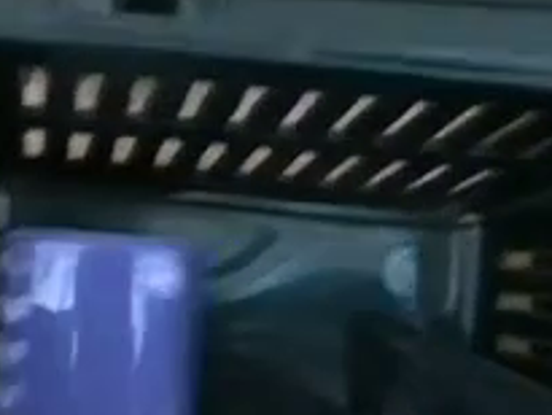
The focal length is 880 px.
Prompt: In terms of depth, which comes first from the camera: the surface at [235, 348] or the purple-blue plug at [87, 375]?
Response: the purple-blue plug at [87, 375]

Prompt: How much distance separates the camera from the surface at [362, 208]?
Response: about 15.6 cm

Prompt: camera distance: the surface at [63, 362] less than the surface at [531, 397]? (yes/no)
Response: no

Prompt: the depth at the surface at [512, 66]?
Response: about 10.9 cm

